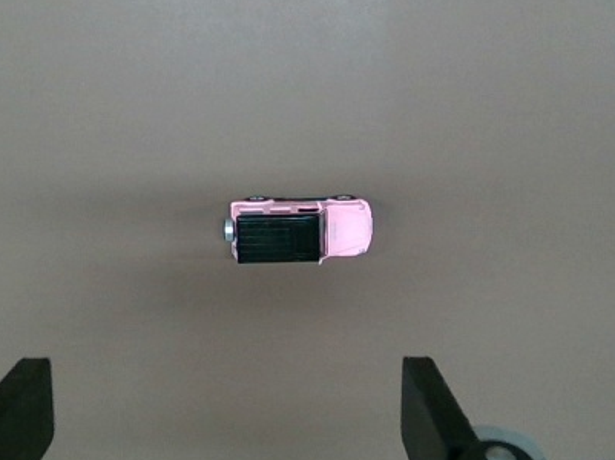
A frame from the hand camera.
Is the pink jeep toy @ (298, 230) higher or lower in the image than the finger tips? higher
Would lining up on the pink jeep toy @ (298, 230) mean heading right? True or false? true
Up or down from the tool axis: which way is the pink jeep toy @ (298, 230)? down
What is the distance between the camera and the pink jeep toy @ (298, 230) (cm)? 50.2
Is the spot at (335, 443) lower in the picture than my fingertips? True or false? true
